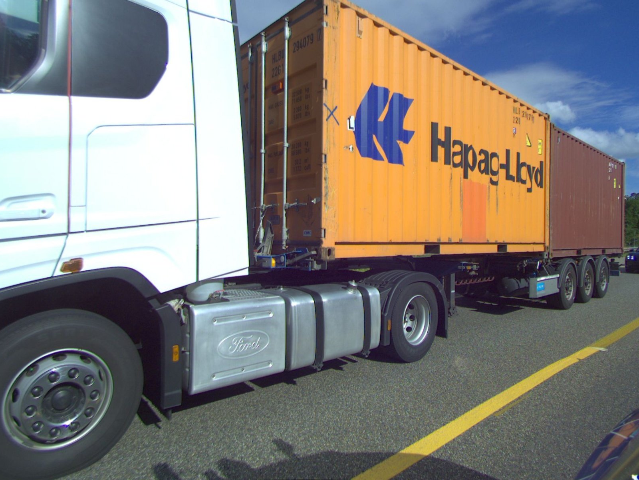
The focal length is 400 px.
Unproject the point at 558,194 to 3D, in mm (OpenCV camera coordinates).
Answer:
(4785, -888, 8142)

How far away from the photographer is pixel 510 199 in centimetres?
672

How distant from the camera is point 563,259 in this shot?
8.64 metres

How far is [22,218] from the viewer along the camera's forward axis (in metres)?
2.22

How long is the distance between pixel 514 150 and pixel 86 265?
21.6ft

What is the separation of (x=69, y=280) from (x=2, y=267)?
0.33 metres

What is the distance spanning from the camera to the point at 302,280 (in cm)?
457

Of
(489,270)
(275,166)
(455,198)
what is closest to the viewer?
(275,166)

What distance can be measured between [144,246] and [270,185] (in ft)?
7.24

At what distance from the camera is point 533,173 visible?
23.9 feet

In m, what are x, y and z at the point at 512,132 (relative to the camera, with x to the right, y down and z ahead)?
(3.21, -1.72, 6.71)

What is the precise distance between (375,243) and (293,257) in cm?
94

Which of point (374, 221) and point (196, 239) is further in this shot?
point (374, 221)

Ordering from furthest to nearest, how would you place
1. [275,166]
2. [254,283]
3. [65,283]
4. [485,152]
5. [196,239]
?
[485,152] → [275,166] → [254,283] → [196,239] → [65,283]

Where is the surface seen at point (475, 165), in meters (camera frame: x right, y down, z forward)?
(2.25, -1.04, 5.80)

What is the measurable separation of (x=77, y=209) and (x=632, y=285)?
621 inches

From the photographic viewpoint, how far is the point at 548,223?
7.80m

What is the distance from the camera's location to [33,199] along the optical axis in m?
2.27

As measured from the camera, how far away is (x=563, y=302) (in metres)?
8.69

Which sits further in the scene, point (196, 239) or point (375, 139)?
point (375, 139)

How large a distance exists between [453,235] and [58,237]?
457cm

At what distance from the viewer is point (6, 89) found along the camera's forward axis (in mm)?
2116

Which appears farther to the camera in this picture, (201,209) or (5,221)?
(201,209)
